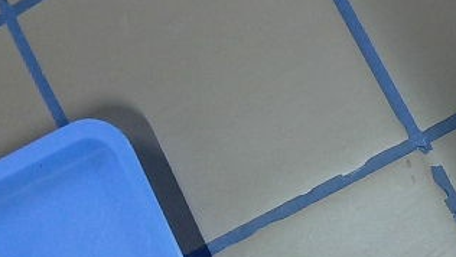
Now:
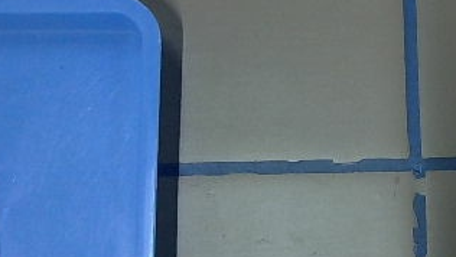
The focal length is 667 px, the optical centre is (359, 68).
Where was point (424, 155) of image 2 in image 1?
[422, 127]
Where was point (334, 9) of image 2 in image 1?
[272, 35]
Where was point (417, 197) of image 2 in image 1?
[434, 169]
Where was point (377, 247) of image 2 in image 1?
[420, 233]
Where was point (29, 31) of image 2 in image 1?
[17, 191]
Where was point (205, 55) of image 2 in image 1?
[180, 135]
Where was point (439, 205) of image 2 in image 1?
out of view
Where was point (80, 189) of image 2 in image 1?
out of view
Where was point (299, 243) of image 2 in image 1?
out of view
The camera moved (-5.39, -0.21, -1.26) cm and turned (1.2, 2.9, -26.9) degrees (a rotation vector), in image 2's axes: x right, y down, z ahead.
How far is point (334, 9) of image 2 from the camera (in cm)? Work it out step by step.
Match in image 1: (272, 35)
Lens distortion: small
Corrected for the turn = (272, 35) rotated by (-1.2, -2.9, 26.9) degrees = (260, 5)
Shift in x = 260 - 334 = -74 px
Pixels from centre = 260 - 359 = -99 px
Depth = (focal length * move right - pixels from centre * move ahead) / shift = (667 * (-5.39) - (-99) * (-1.26)) / (-74) = (-3595.13 - 124.74) / (-74) = -3719.87 / (-74) = 50.3 cm
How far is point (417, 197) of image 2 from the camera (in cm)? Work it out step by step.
Match in image 1: (434, 169)
Lens distortion: small
Corrected for the turn = (434, 169) rotated by (-1.2, -2.9, 26.9) degrees = (344, 198)
Shift in x = 344 - 417 = -73 px
Pixels from centre = 344 - 359 = -15 px
Depth = (focal length * move right - pixels from centre * move ahead) / shift = (667 * (-5.39) - (-15) * (-1.26)) / (-73) = (-3595.13 - 18.9) / (-73) = -3614.03 / (-73) = 49.5 cm
